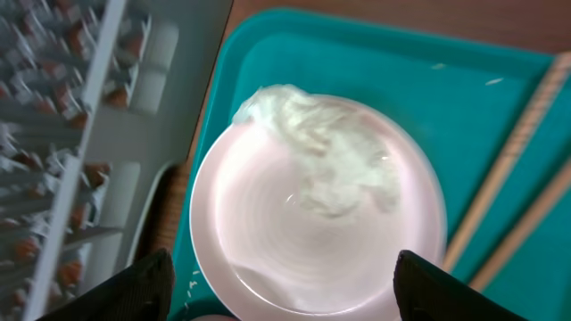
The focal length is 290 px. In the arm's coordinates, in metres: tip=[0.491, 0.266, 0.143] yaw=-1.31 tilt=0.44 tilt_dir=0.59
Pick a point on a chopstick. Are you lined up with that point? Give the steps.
Chopstick: pixel (548, 89)
Where the gripper would land: (309, 200)
Offset right in the picture ≈ 0.159 m
Offset up in the picture ≈ 0.081 m
Picture right, in the arm's axes = (cos(yaw), sin(yaw)) = (cos(-1.31), sin(-1.31)) = (0.258, -0.966)
Picture up, in the arm's axes = (-sin(yaw), cos(yaw)) = (0.966, 0.258)
Move = offset right × picture right + offset up × picture up = 0.159 × (0.258, -0.966) + 0.081 × (0.966, 0.258) = (0.119, -0.133) m
Goal = tip + move = (0.491, 0.266) + (0.119, -0.133) = (0.610, 0.133) m
Length of the move = √(0.119² + (-0.133)²) = 0.178 m
Lined up (within 0.02 m)? 0.178 ≥ 0.02, so no
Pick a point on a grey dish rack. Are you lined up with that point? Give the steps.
Grey dish rack: pixel (108, 59)
Where the gripper would land: (309, 200)
Offset right in the picture ≈ -0.104 m
Offset up in the picture ≈ 0.088 m
Picture right, in the arm's axes = (cos(yaw), sin(yaw)) = (cos(-1.31), sin(-1.31)) = (0.258, -0.966)
Picture up, in the arm's axes = (-sin(yaw), cos(yaw)) = (0.966, 0.258)
Move = offset right × picture right + offset up × picture up = -0.104 × (0.258, -0.966) + 0.088 × (0.966, 0.258) = (0.058, 0.123) m
Goal = tip + move = (0.491, 0.266) + (0.058, 0.123) = (0.549, 0.389) m
Length of the move = √(0.058² + 0.123²) = 0.136 m
Lined up (within 0.02 m)? 0.136 ≥ 0.02, so no
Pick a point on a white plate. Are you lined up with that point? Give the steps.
White plate: pixel (296, 267)
Where the gripper would land: (309, 200)
Offset right in the picture ≈ -0.011 m
Offset up in the picture ≈ -0.055 m
Picture right, in the arm's axes = (cos(yaw), sin(yaw)) = (cos(-1.31), sin(-1.31)) = (0.258, -0.966)
Picture up, in the arm's axes = (-sin(yaw), cos(yaw)) = (0.966, 0.258)
Move = offset right × picture right + offset up × picture up = -0.011 × (0.258, -0.966) + (-0.055) × (0.966, 0.258) = (-0.056, -0.004) m
Goal = tip + move = (0.491, 0.266) + (-0.056, -0.004) = (0.435, 0.262) m
Length of the move = √((-0.056)² + (-0.004)²) = 0.056 m
Lined up (within 0.02 m)? 0.056 ≥ 0.02, so no
